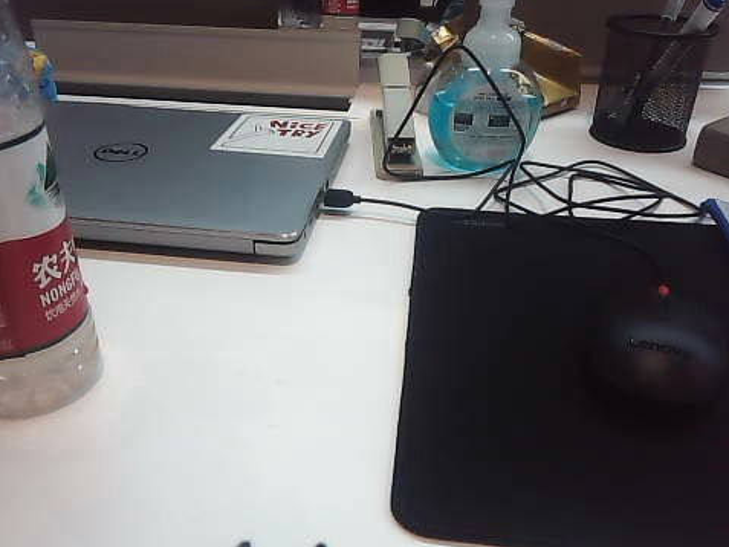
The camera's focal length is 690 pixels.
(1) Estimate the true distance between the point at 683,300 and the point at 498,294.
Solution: 9.8 cm
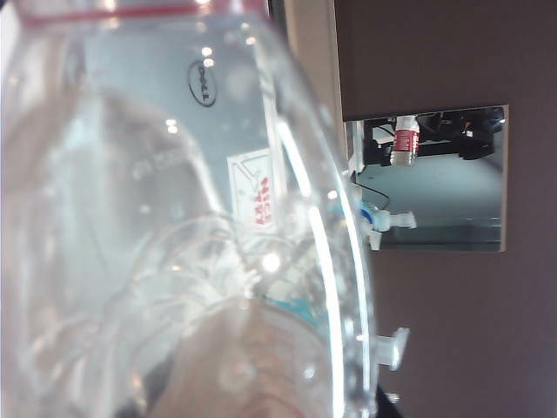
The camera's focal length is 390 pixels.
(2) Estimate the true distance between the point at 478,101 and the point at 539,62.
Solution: 7.8 cm
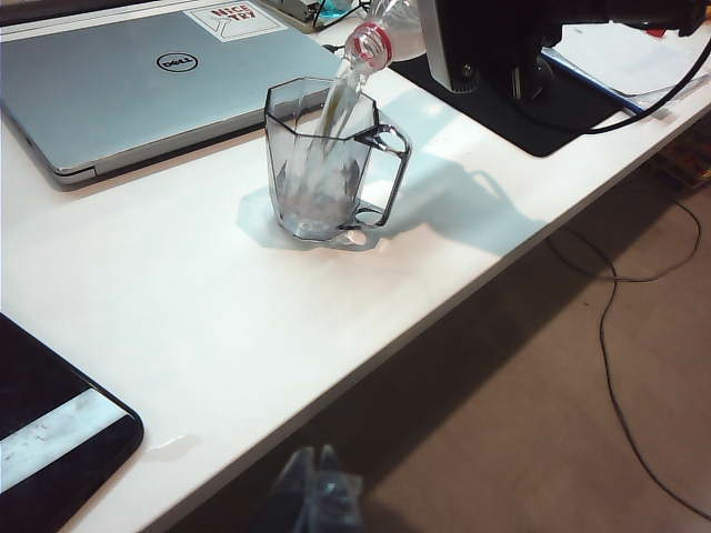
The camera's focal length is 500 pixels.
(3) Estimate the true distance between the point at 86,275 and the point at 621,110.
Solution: 61.5 cm
